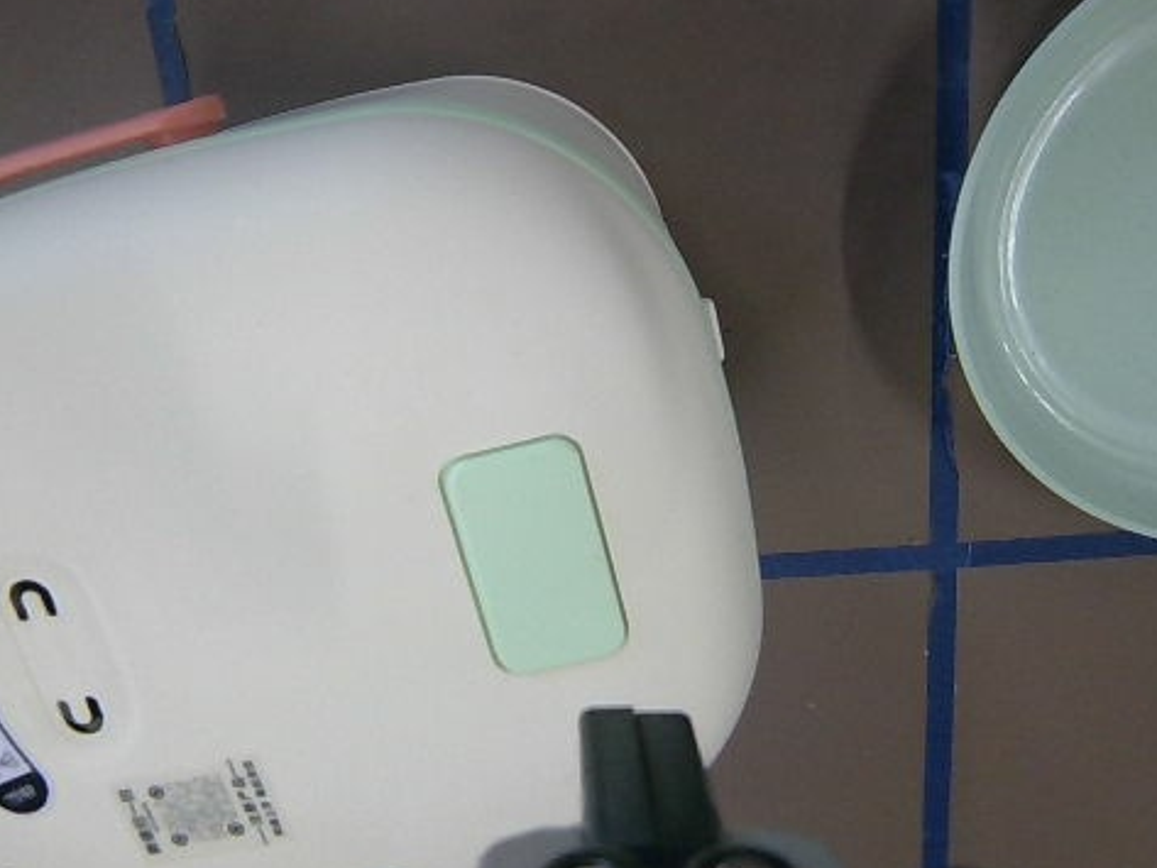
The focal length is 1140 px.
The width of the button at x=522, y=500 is 2.6 cm.
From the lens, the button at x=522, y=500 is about 20.8 cm away.
